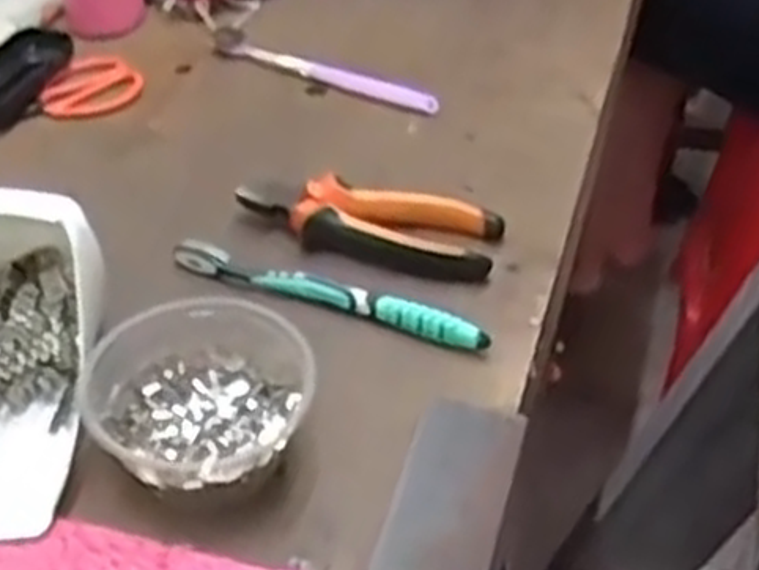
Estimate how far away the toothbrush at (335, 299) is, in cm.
63.9
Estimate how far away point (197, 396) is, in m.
0.52
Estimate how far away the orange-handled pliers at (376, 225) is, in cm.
67.3
